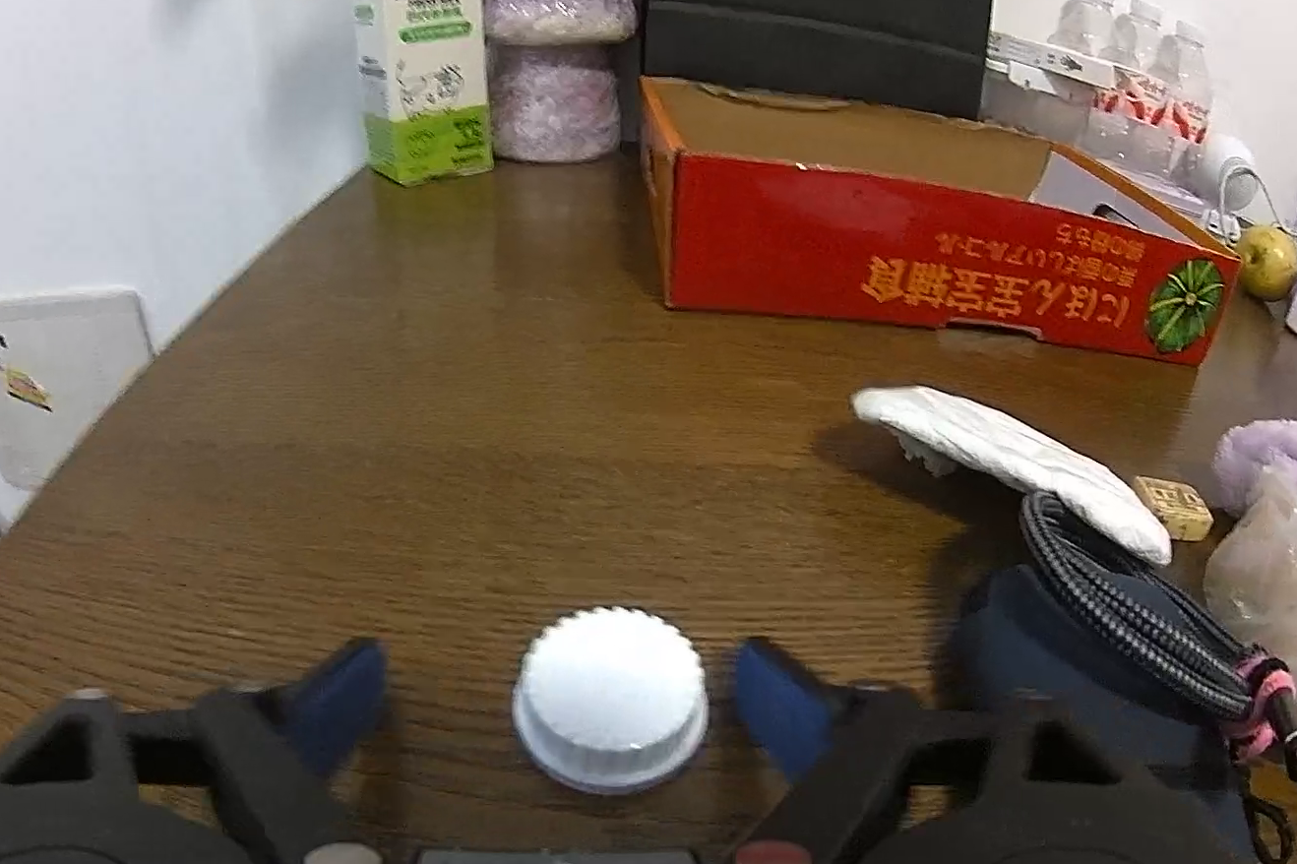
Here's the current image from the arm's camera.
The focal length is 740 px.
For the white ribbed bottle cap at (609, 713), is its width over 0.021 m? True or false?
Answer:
True.
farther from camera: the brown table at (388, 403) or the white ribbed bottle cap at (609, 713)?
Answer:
The brown table sits farther back.
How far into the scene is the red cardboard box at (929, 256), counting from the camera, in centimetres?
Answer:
Roughly 28.0 cm from the viewpoint.
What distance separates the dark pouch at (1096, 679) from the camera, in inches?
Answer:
4.9 in or so.
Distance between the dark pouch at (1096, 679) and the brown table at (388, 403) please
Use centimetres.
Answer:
About 23.3 cm.
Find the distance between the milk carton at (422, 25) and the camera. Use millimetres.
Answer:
The camera is 412 mm from the milk carton at (422, 25).
